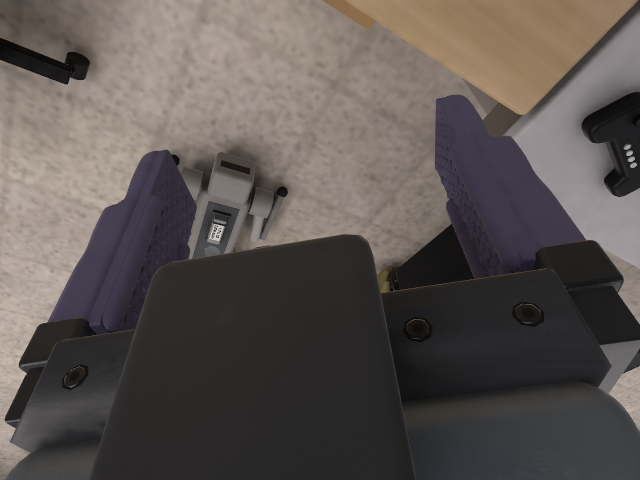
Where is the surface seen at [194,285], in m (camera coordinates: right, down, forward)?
(-0.017, 0.006, 0.055)

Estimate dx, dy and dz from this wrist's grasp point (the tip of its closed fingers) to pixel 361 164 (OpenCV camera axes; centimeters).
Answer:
(14.6, -22.5, 125.7)

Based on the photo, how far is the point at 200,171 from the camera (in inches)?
52.06

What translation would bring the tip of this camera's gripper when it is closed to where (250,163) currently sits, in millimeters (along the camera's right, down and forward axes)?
(-212, -209, 1149)

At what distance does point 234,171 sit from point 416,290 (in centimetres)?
122.0

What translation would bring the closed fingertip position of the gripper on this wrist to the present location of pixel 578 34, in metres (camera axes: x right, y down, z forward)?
(0.283, -0.190, 0.292)

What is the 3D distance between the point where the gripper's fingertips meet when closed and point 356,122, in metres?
1.201

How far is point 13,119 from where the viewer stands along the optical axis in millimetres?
1239

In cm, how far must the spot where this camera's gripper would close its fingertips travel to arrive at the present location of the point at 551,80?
45.3

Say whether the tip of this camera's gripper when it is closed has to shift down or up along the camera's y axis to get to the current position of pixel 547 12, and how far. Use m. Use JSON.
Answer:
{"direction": "up", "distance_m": 0.204}

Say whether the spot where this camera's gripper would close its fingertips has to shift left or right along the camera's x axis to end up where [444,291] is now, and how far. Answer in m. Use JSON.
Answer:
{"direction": "right", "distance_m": 0.027}

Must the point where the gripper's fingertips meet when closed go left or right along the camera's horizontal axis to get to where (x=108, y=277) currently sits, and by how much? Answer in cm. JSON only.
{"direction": "left", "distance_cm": 4.9}

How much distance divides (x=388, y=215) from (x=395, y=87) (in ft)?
1.651

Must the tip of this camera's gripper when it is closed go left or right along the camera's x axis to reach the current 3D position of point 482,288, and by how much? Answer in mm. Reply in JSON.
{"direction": "right", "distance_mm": 33}

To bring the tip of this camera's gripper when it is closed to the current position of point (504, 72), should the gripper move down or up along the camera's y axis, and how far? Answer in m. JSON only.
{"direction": "up", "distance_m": 0.159}

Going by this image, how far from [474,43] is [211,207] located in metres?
1.016

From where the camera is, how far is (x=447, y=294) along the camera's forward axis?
0.073 metres

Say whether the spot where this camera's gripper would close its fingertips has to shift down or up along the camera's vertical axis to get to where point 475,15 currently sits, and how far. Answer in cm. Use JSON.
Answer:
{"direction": "up", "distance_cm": 20.0}

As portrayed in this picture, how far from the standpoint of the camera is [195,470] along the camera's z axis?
0.038 m

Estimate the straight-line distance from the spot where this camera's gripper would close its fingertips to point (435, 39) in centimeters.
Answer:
36.5
